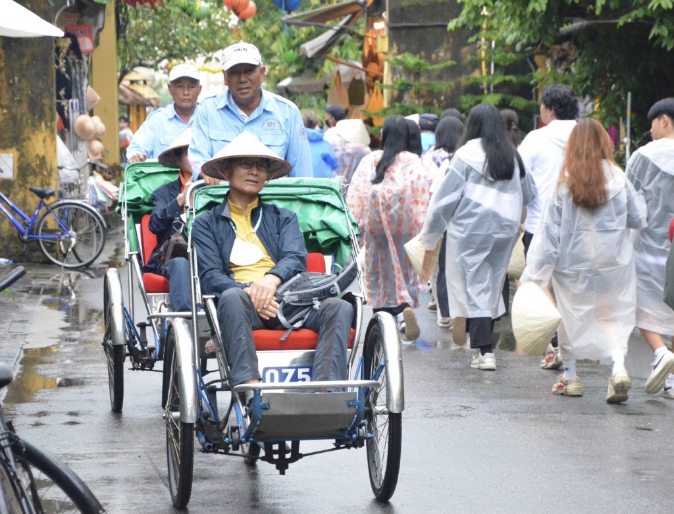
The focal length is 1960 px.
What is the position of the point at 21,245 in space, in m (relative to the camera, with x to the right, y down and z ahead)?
(-4.17, -0.16, 25.84)

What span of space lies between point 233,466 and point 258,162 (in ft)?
5.30

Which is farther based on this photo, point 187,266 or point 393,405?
point 187,266

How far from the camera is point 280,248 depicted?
10.1m

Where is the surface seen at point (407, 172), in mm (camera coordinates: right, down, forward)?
(620, -738, 17145)

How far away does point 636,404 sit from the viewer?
13.2 meters

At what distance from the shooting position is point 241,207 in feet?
33.2

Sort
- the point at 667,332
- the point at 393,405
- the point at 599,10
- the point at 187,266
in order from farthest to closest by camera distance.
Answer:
1. the point at 599,10
2. the point at 667,332
3. the point at 187,266
4. the point at 393,405

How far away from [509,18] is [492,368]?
842 centimetres

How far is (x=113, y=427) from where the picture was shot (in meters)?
11.5

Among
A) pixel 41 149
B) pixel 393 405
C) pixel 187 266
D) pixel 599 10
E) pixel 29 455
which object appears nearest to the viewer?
pixel 29 455

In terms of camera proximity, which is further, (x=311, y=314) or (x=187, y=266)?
(x=187, y=266)

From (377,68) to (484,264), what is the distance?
28.3 m

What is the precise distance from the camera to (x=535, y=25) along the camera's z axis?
22127 millimetres

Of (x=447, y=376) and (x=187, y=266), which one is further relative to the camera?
(x=447, y=376)

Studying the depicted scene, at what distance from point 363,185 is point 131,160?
370 cm

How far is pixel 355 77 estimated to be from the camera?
44707 millimetres

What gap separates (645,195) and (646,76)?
33.7ft

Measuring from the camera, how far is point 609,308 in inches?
525

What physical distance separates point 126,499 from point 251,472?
3.76ft

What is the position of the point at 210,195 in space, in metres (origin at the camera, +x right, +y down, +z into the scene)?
(-0.68, -0.33, 10.46)

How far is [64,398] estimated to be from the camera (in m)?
12.9

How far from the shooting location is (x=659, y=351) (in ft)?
43.4
